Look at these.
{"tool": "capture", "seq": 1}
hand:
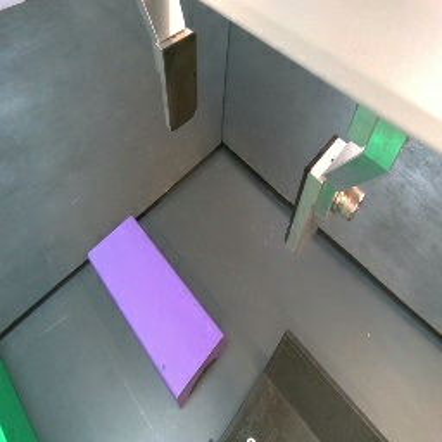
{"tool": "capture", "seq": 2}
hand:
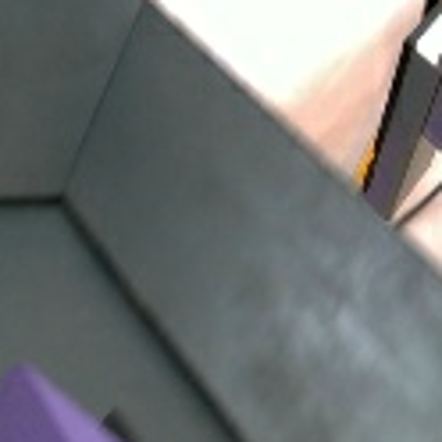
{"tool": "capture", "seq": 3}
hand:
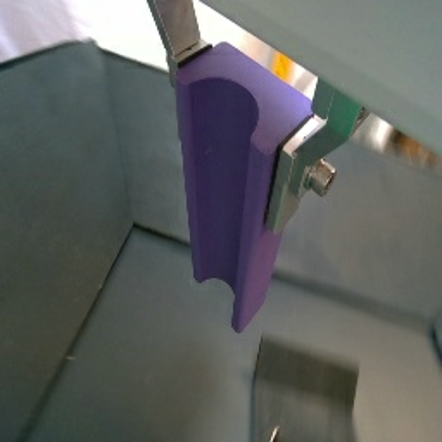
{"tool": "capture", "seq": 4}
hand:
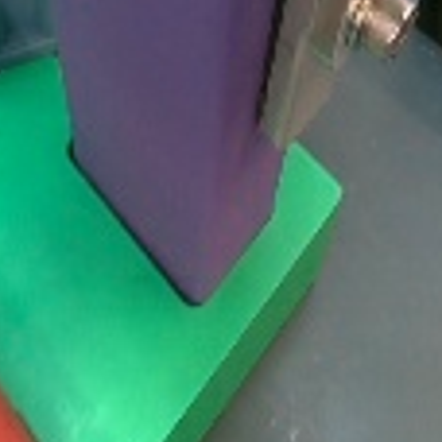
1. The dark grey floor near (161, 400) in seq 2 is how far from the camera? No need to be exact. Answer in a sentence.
The distance between the lens and the dark grey floor near (161, 400) in seq 2 is 17 inches.
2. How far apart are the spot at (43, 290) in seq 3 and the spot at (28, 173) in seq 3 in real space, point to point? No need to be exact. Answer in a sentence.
The segment joining the spot at (43, 290) in seq 3 and the spot at (28, 173) in seq 3 has a length of 4 inches.
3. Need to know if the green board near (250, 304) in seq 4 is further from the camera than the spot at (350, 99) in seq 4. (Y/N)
N
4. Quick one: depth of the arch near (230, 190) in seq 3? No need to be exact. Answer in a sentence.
The distance between the lens and the arch near (230, 190) in seq 3 is 7 inches.
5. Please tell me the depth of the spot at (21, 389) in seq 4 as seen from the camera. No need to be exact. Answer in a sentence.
The spot at (21, 389) in seq 4 lies at roughly 7 inches from the camera.
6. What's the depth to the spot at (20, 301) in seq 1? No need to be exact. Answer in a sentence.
The distance from the camera to the spot at (20, 301) in seq 1 is 11 inches.
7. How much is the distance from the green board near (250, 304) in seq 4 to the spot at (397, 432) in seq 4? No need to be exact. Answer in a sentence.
Taking depth into account, the green board near (250, 304) in seq 4 and the spot at (397, 432) in seq 4 are 3 inches apart.
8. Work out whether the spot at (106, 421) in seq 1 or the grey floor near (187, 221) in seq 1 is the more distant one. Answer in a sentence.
Of the spot at (106, 421) in seq 1 and the grey floor near (187, 221) in seq 1, the one with the larger depth is the grey floor near (187, 221) in seq 1.
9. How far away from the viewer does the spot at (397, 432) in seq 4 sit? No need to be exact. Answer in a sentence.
The spot at (397, 432) in seq 4 is at a depth of 9 inches.
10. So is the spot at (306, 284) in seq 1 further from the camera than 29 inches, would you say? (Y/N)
N
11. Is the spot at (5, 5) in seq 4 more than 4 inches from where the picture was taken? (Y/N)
Y
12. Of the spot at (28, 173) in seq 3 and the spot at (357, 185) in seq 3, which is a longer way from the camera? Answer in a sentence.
As for the spot at (28, 173) in seq 3 and the spot at (357, 185) in seq 3, the farther away is the spot at (357, 185) in seq 3.
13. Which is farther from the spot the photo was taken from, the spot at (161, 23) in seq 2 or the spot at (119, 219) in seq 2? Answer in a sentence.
As for the spot at (161, 23) in seq 2 and the spot at (119, 219) in seq 2, the farther away is the spot at (161, 23) in seq 2.
